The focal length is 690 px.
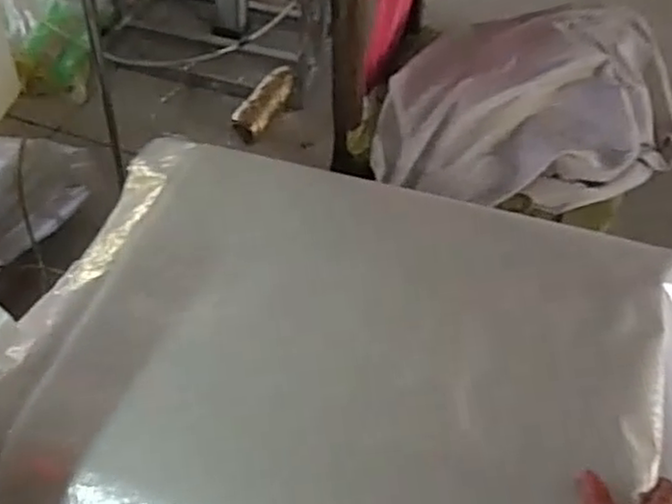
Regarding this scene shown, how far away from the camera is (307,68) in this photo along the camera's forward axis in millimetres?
1789

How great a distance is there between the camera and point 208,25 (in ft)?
7.038

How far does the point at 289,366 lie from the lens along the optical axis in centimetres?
70.8

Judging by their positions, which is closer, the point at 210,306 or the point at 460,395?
the point at 460,395

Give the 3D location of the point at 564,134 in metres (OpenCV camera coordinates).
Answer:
(0.332, -0.171, 1.085)

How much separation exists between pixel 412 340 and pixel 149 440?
0.926 feet

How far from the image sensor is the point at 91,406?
0.666 m

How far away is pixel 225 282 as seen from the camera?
0.800 meters

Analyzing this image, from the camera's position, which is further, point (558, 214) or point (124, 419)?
point (558, 214)

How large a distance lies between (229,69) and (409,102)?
0.860 metres

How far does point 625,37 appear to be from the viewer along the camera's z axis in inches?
45.33

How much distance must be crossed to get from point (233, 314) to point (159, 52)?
1.383 metres

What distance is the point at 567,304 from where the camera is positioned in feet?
2.473

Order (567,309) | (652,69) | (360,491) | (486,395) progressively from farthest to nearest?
(652,69) → (567,309) → (486,395) → (360,491)

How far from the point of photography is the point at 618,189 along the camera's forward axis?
1083 mm

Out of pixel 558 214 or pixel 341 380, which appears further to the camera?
pixel 558 214

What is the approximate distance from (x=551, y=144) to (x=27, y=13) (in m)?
1.397

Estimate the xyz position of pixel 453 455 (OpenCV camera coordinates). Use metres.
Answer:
(0.106, 0.187, 0.638)

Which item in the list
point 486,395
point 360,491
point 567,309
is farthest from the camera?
point 567,309

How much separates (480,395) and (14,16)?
1692 millimetres

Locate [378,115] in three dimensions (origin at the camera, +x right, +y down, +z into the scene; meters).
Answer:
(0.065, -0.218, 1.155)

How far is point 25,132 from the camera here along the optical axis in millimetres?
1725

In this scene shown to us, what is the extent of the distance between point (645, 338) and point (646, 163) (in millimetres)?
452
